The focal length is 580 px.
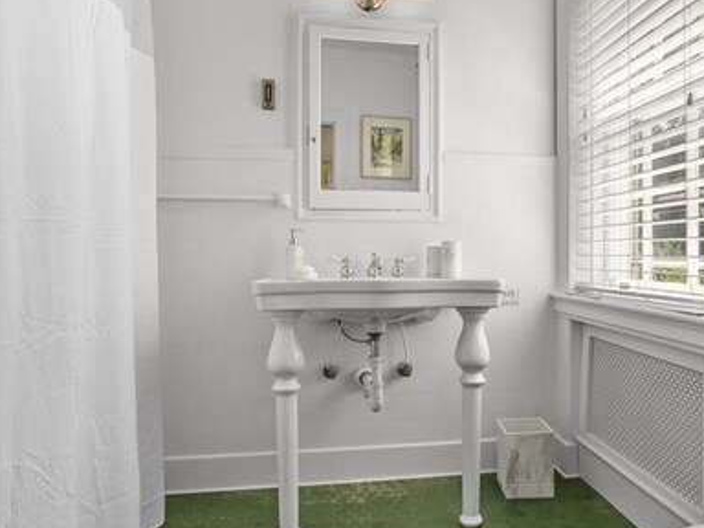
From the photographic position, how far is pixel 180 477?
2.23 m

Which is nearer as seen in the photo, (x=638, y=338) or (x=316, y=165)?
(x=638, y=338)

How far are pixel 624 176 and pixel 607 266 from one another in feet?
1.08

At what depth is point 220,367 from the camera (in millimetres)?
2231

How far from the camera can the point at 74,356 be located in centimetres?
134

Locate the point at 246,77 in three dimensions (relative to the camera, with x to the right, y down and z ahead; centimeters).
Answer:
(-38, -69, 222)

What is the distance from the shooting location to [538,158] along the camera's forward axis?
7.46 ft

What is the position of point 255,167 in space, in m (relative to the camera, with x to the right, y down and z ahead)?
(-0.34, -0.36, 2.21)

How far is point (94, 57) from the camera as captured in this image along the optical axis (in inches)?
61.0

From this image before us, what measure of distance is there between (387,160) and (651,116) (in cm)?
96

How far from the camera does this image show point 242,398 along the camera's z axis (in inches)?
88.1

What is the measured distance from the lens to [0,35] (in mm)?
1117

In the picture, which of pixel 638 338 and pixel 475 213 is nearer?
pixel 638 338

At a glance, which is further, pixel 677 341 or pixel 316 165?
pixel 316 165

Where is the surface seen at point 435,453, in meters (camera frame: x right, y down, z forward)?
(0.33, 0.74, 2.26)

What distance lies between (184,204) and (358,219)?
63cm

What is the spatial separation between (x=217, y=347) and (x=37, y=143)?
1128mm

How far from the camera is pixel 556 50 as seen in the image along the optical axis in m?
2.27

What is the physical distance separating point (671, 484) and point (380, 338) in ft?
3.45

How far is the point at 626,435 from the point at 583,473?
1.14ft

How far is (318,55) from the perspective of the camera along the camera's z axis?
2218 millimetres
